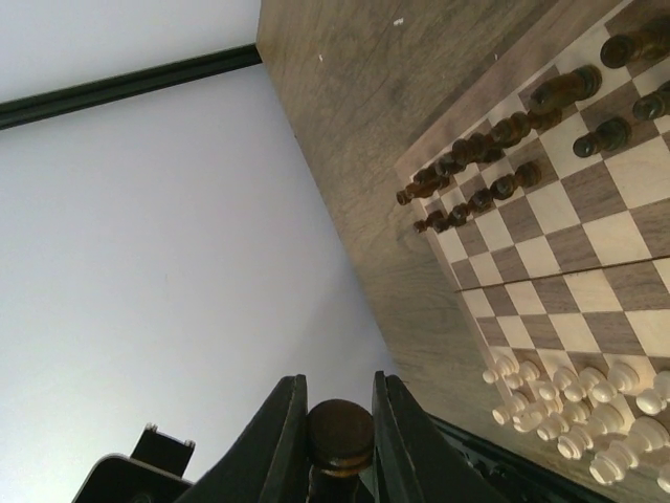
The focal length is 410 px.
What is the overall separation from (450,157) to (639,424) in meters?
0.21

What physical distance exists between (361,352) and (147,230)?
444 mm

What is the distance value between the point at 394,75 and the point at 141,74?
53.1cm

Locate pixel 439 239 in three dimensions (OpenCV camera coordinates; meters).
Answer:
(0.103, -0.012, 0.395)

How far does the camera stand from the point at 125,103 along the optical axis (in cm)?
73.0

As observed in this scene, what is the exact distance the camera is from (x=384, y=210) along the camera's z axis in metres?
0.53

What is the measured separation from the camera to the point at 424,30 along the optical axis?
0.34 m

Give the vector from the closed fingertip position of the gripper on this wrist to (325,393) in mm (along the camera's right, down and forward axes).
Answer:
(-16, 223, 644)

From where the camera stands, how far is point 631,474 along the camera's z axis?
0.32 metres

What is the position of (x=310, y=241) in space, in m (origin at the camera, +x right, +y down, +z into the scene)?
(-0.043, -0.019, 0.775)

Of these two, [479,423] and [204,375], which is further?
[204,375]

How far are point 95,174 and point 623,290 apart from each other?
758mm

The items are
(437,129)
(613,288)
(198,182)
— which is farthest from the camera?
(198,182)

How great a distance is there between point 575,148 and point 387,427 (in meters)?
0.19

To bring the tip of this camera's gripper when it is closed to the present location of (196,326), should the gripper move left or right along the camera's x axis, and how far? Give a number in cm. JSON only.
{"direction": "left", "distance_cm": 23.7}

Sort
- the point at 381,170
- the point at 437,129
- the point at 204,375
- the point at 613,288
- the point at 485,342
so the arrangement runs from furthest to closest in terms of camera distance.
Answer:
the point at 204,375, the point at 381,170, the point at 485,342, the point at 437,129, the point at 613,288

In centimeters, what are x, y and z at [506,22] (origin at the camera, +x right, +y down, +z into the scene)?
(11.5, -15.2, 26.9)

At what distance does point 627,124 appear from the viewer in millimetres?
202

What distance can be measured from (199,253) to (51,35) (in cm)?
37.8

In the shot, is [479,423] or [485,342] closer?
[485,342]

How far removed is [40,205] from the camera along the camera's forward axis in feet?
2.20

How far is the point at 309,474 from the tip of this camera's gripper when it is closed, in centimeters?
1.8

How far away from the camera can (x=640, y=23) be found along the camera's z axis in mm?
182

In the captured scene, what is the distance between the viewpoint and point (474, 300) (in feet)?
1.25

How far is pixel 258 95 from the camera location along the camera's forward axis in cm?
79.6

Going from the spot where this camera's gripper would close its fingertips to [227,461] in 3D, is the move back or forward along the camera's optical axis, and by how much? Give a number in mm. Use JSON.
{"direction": "back", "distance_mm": 39}

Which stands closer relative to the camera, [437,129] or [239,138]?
[437,129]
